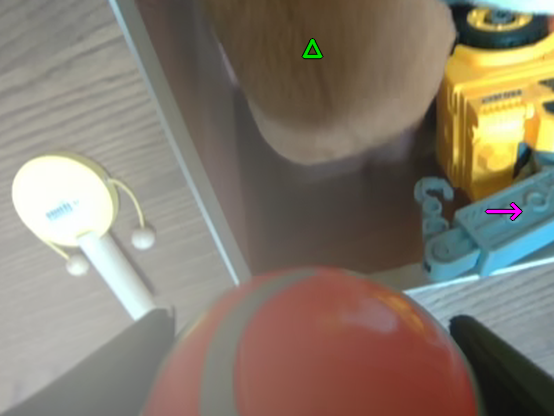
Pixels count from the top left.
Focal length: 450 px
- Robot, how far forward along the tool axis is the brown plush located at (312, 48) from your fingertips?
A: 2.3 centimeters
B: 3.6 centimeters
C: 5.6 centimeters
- C: 5.6 centimeters
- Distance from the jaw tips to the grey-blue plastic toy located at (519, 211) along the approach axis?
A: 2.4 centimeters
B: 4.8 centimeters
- B: 4.8 centimeters
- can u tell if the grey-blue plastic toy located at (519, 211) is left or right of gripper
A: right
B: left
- A: right
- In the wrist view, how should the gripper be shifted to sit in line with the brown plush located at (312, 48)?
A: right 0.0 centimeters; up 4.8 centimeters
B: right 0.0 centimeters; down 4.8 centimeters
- A: right 0.0 centimeters; up 4.8 centimeters
